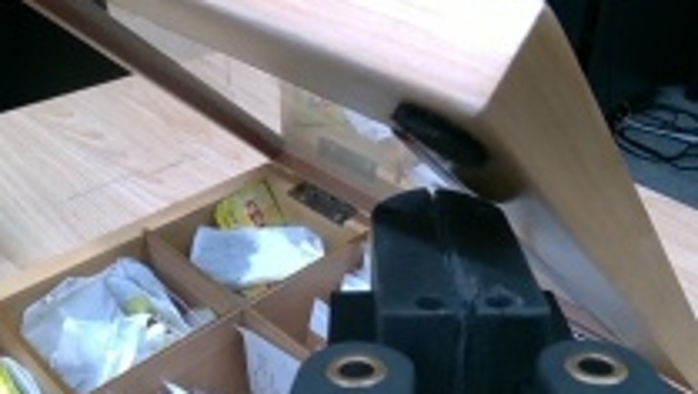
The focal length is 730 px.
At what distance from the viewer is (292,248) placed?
1.087ft

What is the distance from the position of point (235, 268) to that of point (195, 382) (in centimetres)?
6.5

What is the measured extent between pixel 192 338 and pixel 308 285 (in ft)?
0.184

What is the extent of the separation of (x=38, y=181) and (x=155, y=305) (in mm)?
248

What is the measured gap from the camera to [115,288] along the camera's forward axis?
0.984 ft

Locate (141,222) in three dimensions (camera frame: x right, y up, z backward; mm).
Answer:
(-92, -11, -328)

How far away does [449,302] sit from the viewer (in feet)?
0.257

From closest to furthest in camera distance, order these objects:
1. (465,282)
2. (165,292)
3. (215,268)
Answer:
(465,282)
(165,292)
(215,268)

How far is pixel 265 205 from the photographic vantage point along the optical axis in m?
0.355

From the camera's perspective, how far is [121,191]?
482 mm

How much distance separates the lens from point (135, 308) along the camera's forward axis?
29.1 cm

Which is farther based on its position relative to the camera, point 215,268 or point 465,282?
point 215,268

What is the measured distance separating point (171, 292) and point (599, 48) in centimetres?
154.0

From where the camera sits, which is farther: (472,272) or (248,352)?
(248,352)

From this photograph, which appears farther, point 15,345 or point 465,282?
point 15,345

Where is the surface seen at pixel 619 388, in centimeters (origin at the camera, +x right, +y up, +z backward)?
(2.5, -1.8, -6.6)

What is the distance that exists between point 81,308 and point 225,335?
0.061 meters

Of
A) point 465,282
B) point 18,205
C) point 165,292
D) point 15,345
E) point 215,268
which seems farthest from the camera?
point 18,205

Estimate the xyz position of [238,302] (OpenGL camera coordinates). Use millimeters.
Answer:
(-42, -41, -282)

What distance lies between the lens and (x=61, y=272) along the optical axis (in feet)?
0.979

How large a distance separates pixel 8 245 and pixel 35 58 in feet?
2.061

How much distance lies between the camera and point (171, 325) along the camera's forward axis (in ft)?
0.922

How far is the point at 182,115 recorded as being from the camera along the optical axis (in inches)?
22.81
